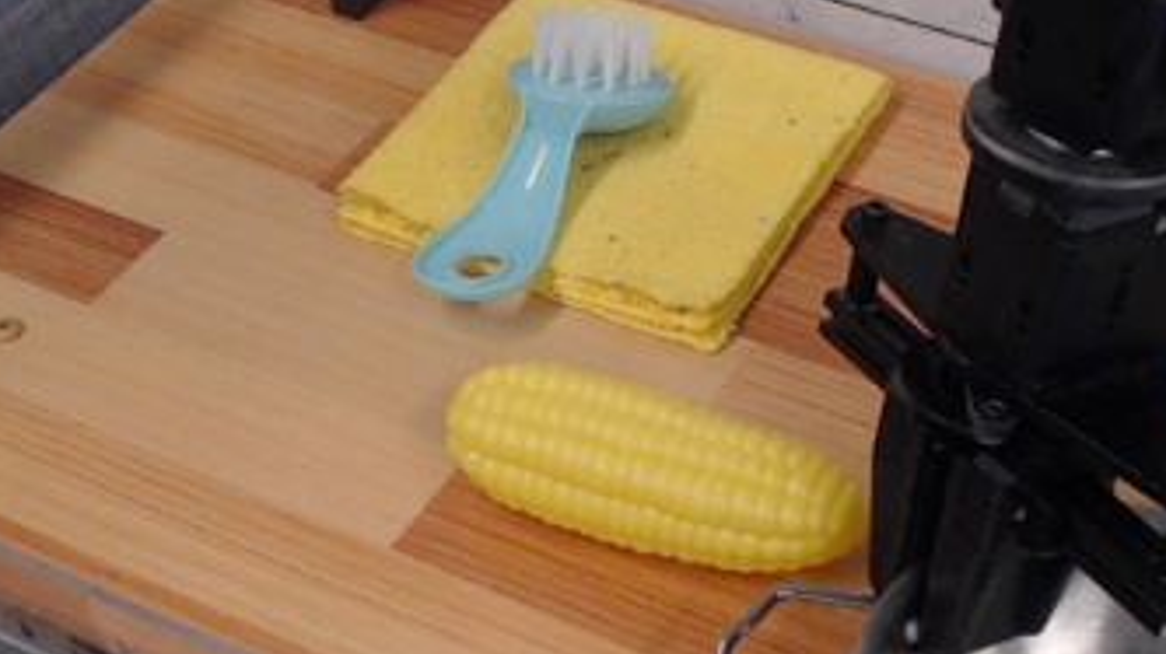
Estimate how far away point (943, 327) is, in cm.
38.0
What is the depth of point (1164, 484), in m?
0.350
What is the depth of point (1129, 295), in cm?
36.3
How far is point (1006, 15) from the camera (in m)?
0.343
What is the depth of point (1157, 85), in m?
0.335
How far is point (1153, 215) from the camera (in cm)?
35.5
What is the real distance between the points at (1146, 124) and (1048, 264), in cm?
2.9
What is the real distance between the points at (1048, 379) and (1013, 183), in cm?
3.9
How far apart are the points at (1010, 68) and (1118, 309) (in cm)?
4.7
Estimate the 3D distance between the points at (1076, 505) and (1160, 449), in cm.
2.1
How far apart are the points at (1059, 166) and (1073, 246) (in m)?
0.016
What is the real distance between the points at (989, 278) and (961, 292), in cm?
0.9
